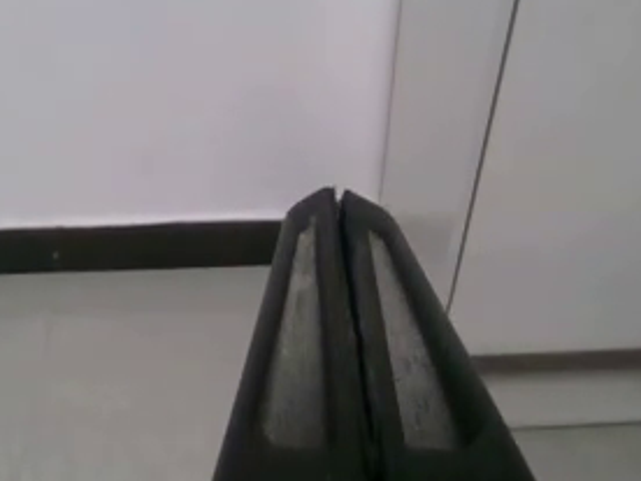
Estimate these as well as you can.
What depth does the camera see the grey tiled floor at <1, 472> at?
635 millimeters

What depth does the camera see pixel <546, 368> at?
720 millimeters

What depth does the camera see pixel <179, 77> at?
664 millimeters

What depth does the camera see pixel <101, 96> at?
665 millimeters

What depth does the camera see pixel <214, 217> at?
766 millimeters

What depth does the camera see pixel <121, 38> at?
633 millimeters

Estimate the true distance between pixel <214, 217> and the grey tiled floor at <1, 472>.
311 millimeters

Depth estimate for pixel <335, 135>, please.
725 millimeters

